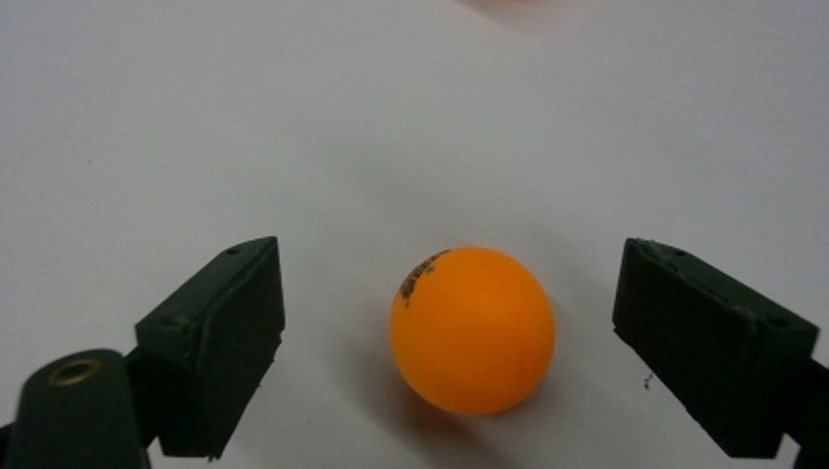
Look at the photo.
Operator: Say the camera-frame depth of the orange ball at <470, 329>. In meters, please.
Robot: 0.089 m
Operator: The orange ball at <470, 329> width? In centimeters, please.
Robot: 3.7 cm
